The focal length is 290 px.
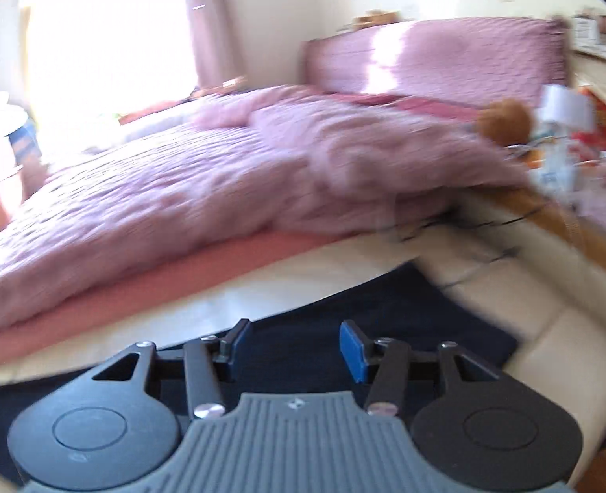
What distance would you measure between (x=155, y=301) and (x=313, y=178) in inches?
11.67

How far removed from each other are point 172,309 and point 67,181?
50.02 inches

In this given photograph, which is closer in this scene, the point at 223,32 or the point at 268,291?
the point at 268,291

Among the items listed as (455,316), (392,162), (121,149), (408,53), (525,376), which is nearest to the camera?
(525,376)

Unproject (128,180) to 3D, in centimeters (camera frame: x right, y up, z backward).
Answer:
(-51.0, 19.7, -75.0)

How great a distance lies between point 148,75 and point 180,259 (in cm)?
214.1

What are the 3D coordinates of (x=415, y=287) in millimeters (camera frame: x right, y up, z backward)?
(136, -49, -340)

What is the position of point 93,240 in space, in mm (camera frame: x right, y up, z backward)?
(-325, 11, -379)

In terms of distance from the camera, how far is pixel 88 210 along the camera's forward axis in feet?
1.783

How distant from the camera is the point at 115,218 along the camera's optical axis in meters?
0.428

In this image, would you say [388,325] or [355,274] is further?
[355,274]

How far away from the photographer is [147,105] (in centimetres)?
190.9

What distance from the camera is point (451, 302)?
31.0 centimetres

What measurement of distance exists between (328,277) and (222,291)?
143mm

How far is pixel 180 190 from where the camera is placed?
49.7 cm

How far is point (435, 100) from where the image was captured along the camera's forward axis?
3.312 feet

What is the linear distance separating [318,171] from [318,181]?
0.015 m

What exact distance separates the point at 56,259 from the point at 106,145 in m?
1.728

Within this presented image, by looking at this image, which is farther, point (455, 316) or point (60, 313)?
point (60, 313)

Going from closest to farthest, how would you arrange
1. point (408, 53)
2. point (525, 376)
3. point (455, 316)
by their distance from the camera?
point (525, 376)
point (455, 316)
point (408, 53)

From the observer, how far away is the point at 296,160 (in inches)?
18.07

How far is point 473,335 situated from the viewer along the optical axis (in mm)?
266

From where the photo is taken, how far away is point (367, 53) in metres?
1.295
